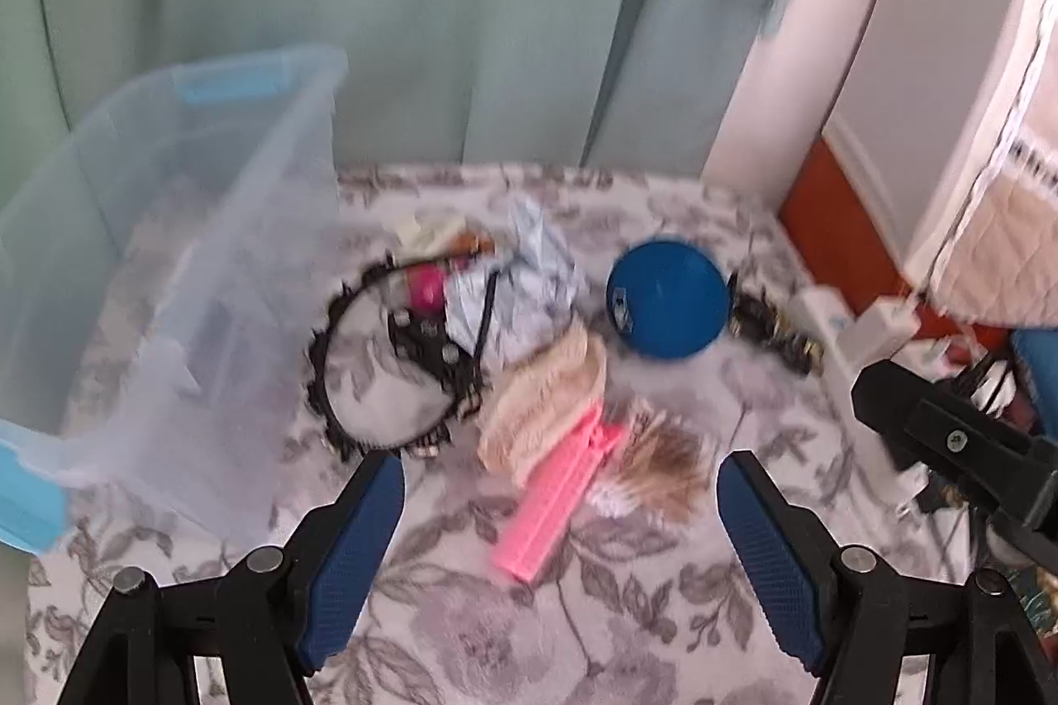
Query: Jaw opening for the pink comb? Tell me briefly.
Result: Just about 32 millimeters.
Query: Give an estimate of the distance between the blue ball at (668, 298) and the black spiky headband at (387, 369). Tell me briefly.
Result: Around 186 millimeters, point to point.
Query: The pink comb or the blue ball, which one's closer? Tell me briefly.
Result: Going with the pink comb.
Query: Work out how far the floral cloth at (544, 666) is from the brown brush at (660, 468). Tell me briefly.
Result: ~130 millimeters
Query: Find the distance between the brown brush and the camera. Tell me briefly.
Result: The camera is 282 millimeters from the brown brush.
Query: i need the depth for the floral cloth
Tell me briefly.
Result: Around 222 millimeters.
